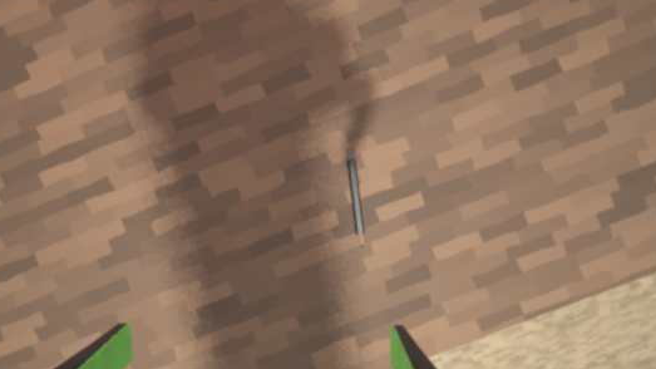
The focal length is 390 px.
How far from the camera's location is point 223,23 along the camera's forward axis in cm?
37.3

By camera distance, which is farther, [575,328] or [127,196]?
[575,328]

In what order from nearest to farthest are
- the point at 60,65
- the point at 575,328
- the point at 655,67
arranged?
the point at 60,65 → the point at 655,67 → the point at 575,328

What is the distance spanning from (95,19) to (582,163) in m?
0.493

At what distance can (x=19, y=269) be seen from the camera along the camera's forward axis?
37.8 centimetres

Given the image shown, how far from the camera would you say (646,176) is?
400 millimetres

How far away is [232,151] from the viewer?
1.248 ft

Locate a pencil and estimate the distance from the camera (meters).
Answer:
(355, 195), 0.380 meters

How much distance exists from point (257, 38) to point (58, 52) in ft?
0.636

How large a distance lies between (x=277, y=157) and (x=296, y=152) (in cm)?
1.9

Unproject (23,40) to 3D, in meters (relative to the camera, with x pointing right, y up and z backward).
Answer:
(-0.295, 0.139, -0.365)

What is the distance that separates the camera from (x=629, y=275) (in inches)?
15.96

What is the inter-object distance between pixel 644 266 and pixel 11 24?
0.666 meters

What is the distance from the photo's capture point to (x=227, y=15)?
1.222ft

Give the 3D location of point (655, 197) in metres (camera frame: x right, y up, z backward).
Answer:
(0.322, -0.013, -0.401)

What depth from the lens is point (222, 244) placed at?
38.6 centimetres

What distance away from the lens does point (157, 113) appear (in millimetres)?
375

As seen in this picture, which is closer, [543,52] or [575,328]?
[543,52]
